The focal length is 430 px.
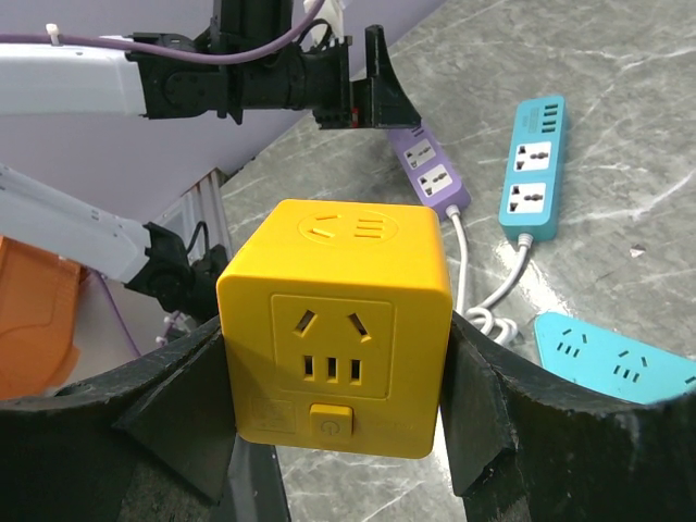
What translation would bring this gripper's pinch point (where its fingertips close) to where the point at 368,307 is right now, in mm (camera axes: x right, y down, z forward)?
(8, -7, -46)

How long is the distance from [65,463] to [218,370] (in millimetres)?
54

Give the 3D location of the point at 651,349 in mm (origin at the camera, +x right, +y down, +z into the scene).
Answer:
(219, 67, 313)

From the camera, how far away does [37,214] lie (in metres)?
0.42

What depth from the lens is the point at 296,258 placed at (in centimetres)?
11.1

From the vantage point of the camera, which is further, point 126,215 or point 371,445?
point 126,215

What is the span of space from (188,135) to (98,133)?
139 millimetres

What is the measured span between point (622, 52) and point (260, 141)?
0.57m

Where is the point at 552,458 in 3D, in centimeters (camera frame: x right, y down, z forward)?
(2.6, 2.6, 5.5)

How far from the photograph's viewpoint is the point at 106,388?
7.6 centimetres

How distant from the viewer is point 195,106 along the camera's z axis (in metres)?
0.40

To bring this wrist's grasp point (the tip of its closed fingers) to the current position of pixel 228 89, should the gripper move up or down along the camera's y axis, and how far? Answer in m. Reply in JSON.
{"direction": "up", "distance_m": 0.177}

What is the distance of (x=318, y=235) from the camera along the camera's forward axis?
4.88 inches

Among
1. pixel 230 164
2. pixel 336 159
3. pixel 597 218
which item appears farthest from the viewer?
pixel 230 164

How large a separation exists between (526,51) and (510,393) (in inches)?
22.83

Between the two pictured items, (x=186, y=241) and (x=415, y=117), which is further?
(x=186, y=241)

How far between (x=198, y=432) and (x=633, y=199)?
42.8 centimetres

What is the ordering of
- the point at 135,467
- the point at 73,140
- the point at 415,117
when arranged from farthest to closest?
the point at 73,140 → the point at 415,117 → the point at 135,467

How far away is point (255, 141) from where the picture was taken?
79.2 centimetres

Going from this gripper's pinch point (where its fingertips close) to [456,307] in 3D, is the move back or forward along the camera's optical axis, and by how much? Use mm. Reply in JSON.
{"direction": "forward", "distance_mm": 281}

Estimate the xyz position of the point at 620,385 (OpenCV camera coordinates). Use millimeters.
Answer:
(192, 93, 309)

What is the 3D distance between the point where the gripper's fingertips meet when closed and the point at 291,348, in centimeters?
4.1

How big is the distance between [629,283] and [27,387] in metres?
0.85

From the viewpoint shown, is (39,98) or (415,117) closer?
(39,98)

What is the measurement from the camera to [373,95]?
1.446ft

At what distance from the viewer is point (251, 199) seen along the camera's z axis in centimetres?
70.7

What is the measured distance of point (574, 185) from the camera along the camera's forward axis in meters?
0.43
